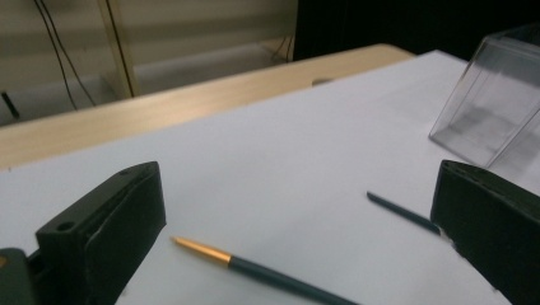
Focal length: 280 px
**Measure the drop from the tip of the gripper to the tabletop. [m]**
0.080 m.

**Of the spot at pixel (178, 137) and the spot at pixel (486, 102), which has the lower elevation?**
The spot at pixel (178, 137).

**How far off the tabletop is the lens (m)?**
0.159 m.

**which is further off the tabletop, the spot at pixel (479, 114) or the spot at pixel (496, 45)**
The spot at pixel (496, 45).

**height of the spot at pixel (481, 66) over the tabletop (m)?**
0.082 m.

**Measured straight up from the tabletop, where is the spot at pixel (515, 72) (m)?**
0.085 m.

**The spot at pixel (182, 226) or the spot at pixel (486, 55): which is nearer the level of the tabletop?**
The spot at pixel (182, 226).

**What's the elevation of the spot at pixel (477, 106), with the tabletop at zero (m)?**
0.050 m.

